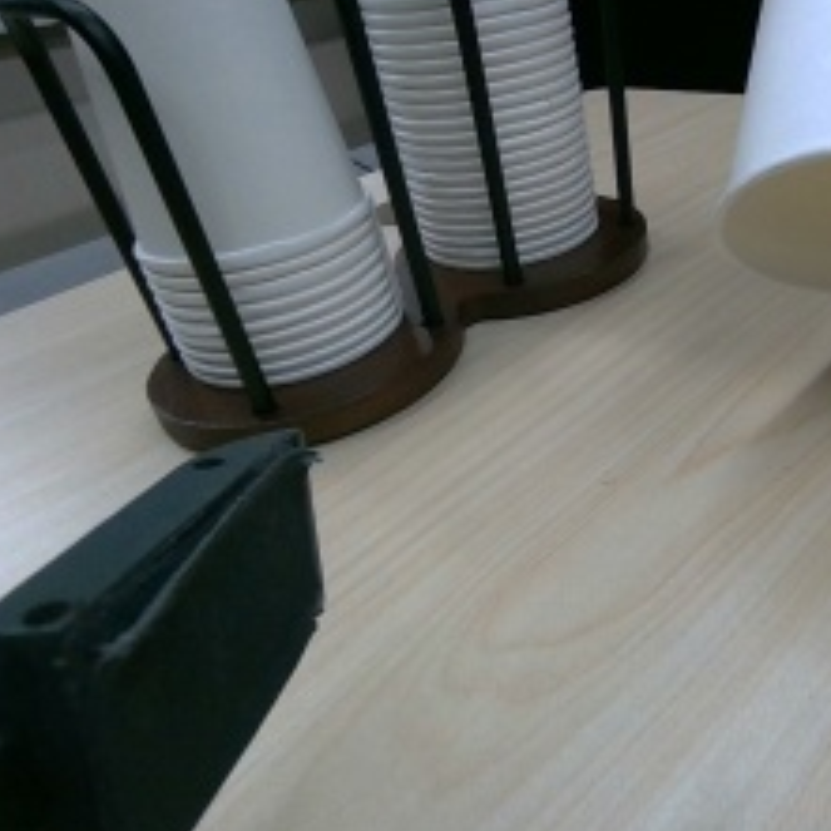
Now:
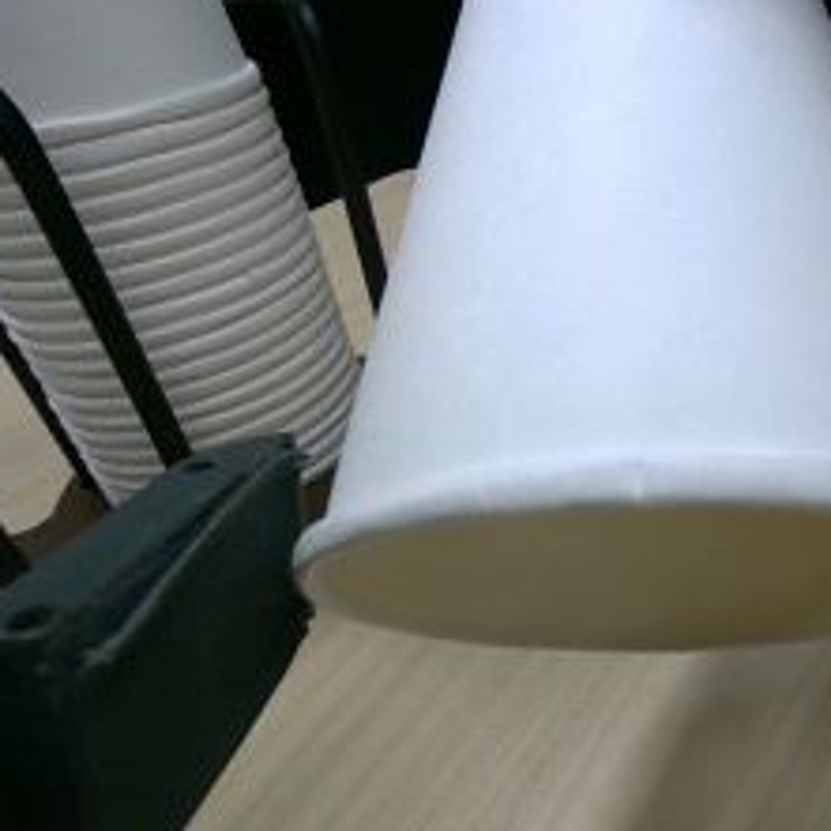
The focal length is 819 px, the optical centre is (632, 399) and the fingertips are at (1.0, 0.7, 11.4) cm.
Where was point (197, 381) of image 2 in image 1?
[517, 165]
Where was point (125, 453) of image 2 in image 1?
[462, 216]
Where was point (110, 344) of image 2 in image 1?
[484, 126]
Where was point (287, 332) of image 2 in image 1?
[564, 146]
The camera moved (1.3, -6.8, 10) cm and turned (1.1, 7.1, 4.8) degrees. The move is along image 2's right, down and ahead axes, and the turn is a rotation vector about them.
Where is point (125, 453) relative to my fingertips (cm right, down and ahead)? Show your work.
Match in image 1: (462, 216)
Lens distortion: small
Without the rotation = (462, 216) rotated by (-1.1, -7.1, -4.8) degrees = (339, 246)
Parallax in x = 339 − 125 = 214 px
Pixels from centre = 339 − 632 = -293 px
Depth = (focal length × move right − pixels from centre × move ahead) ÷ parallax = (819 × 1.3 − (-293) × 10) ÷ 214 = (1064.7 − (-2930)) ÷ 214 = 3994.7 ÷ 214 = 18.7 cm
Right of the camera = (x − centre x) × depth ÷ focal length = (125 − 632) × 18.7 ÷ 819 = -11.6 cm
Down from the camera = (y − centre y) × depth ÷ focal length = (453 − 399) × 18.7 ÷ 819 = 1.2 cm
From the fingertips = (right, down, depth) − fingertips = (-11.6, 1.2, 18.7) − (1.0, 0.7, 11.4) = (-12.6, 0.5, 7.3) cm
Between the fingers? no
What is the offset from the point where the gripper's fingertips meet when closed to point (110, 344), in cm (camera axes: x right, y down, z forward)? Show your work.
Match in image 1: (484, 126)
Lens distortion: small
Without the rotation = (484, 126) rotated by (-1.1, -7.1, -4.8) degrees = (355, 153)
Parallax in x = 355 − 110 = 245 px
Pixels from centre = 355 − 632 = -277 px
Depth = (focal length × move right − pixels from centre × move ahead) ÷ parallax = (819 × 1.3 − (-277) × 10) ÷ 245 = (1064.7 − (-2770)) ÷ 245 = 3834.7 ÷ 245 = 15.7 cm
Right of the camera = (x − centre x) × depth ÷ focal length = (110 − 632) × 15.7 ÷ 819 = -10.0 cm
Down from the camera = (y − centre y) × depth ÷ focal length = (344 − 399) × 15.7 ÷ 819 = -1.1 cm
From the fingertips = (right, down, depth) − fingertips = (-10.0, -1.1, 15.7) − (1.0, 0.7, 11.4) = (-11.0, -1.8, 4.3) cm
Between the fingers? no
